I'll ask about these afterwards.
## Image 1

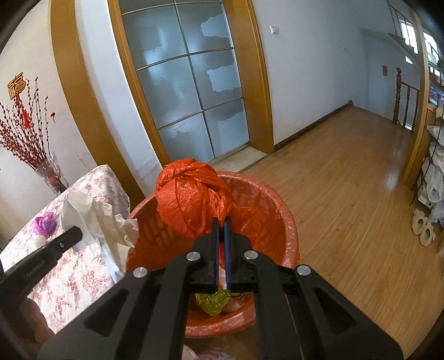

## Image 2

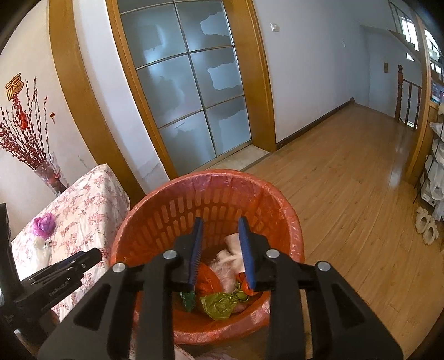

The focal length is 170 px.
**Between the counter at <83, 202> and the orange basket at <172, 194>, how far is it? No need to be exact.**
Roughly 262 mm in a straight line.

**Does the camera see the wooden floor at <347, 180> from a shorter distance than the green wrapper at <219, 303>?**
No.

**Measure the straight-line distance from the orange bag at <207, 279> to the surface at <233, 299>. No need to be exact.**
Estimated: 73 mm.

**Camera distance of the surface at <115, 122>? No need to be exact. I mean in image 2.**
It's roughly 770 mm from the lens.

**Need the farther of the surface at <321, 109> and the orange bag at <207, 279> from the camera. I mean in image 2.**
I'd go with the surface at <321, 109>.

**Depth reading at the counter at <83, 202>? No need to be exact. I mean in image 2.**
331 mm.

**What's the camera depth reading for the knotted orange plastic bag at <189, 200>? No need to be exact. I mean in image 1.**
Roughly 123 mm.

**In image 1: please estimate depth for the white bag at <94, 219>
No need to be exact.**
That's 138 mm.

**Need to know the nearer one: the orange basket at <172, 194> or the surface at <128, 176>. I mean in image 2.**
The orange basket at <172, 194>, it seems.

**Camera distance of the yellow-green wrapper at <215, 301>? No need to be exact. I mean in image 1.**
Roughly 282 mm.

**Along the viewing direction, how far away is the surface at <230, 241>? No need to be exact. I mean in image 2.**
Roughly 358 mm.

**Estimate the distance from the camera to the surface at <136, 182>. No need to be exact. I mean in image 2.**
Its depth is about 992 mm.

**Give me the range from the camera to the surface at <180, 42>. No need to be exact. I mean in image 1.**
957 mm from the camera.

